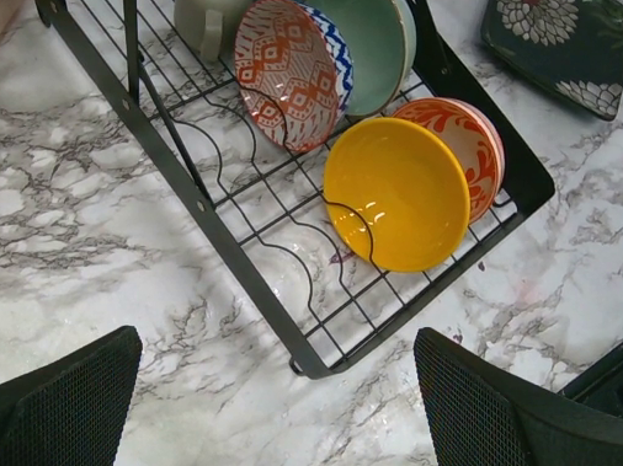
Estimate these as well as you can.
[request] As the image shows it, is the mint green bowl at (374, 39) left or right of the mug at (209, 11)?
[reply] right
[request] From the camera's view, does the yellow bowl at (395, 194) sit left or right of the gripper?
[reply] right
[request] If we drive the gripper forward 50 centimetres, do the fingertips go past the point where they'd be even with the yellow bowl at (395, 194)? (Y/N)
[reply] Y
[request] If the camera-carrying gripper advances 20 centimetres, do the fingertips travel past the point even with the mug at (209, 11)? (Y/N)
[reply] N
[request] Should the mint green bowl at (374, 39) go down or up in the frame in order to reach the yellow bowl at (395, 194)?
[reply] down
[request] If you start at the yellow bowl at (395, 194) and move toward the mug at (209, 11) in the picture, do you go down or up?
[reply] up
